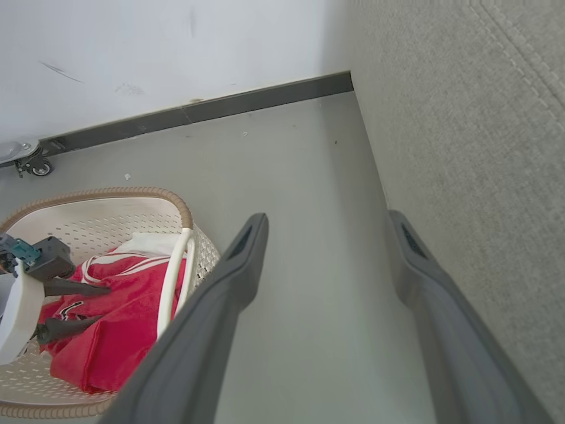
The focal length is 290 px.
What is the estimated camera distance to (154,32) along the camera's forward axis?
1.552ft

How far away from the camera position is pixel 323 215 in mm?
475

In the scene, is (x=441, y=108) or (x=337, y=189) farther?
(x=337, y=189)

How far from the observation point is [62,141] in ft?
2.194

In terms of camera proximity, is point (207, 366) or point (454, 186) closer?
point (207, 366)

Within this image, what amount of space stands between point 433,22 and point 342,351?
1.207ft

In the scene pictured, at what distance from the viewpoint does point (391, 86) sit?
0.219 metres

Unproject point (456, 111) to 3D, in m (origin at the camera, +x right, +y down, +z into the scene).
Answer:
(0.092, -0.054, 0.145)

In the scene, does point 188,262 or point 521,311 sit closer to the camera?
point 521,311

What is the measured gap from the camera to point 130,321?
36.5 centimetres

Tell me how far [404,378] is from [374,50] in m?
0.372

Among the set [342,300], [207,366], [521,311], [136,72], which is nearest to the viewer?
[207,366]

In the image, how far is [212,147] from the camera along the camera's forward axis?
1.970 ft

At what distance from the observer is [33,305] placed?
0.958ft

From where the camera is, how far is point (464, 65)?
14.0 centimetres

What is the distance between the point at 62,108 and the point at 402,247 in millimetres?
724

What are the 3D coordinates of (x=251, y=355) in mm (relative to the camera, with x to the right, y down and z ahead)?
(-42, 196, 403)

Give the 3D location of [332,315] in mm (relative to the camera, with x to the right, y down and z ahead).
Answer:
(70, 144, 401)

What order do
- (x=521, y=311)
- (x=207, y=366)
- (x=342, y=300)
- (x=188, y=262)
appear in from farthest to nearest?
(x=342, y=300)
(x=188, y=262)
(x=521, y=311)
(x=207, y=366)

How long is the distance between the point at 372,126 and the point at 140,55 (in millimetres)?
429

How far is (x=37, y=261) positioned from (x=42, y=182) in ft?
1.576

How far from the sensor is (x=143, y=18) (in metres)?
0.452

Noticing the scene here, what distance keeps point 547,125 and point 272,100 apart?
54.9 centimetres
